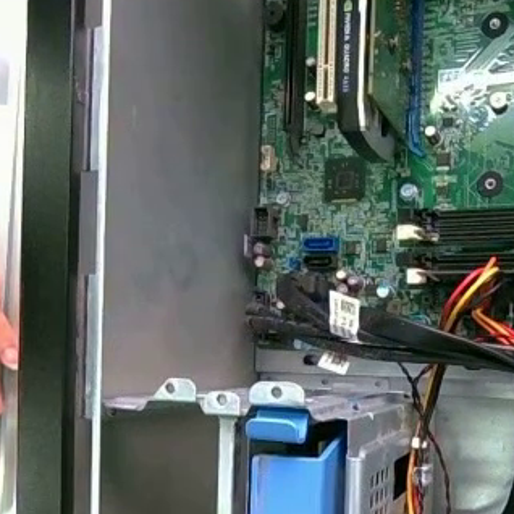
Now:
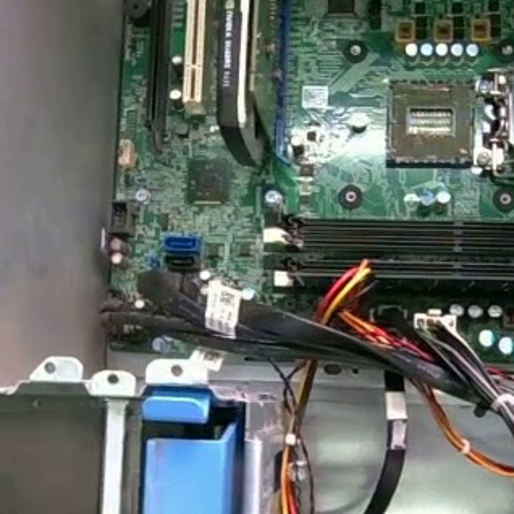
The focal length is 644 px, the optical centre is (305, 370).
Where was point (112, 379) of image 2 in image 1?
[221, 399]
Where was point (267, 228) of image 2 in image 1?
[400, 224]
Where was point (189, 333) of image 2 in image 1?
[318, 338]
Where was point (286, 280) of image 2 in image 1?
[419, 278]
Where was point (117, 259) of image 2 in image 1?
[260, 262]
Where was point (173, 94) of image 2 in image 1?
[308, 96]
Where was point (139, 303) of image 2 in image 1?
[280, 304]
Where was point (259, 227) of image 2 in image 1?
[394, 222]
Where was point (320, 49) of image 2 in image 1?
[457, 28]
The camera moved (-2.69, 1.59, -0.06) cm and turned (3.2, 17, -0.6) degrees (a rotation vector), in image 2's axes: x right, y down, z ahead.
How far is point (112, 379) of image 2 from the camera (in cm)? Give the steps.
Same point in image 1: (221, 399)
Lens distortion: small
Corrected for the turn = (221, 399) rotated by (-3.2, -17, 0.6) degrees = (11, 438)
Disparity in x = 11 - 112 = -101 px
Pixels from centre = 11 - 305 = -294 px
Depth = (focal length * move right - pixels from centre * move ahead) / disparity = (644 * (-2.69) - (-294) * (-0.06)) / (-101) = (-1732.36 - 17.64) / (-101) = -1750 / (-101) = 17.3 cm
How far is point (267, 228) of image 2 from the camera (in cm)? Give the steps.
Same point in image 1: (400, 224)
Lens distortion: small
Corrected for the turn = (400, 224) rotated by (-3.2, -17, 0.6) degrees = (209, 262)
Disparity in x = 209 - 267 = -58 px
Pixels from centre = 209 - 305 = -96 px
Depth = (focal length * move right - pixels from centre * move ahead) / disparity = (644 * (-2.69) - (-96) * (-0.06)) / (-58) = (-1732.36 - 5.76) / (-58) = -1738.12 / (-58) = 30.0 cm
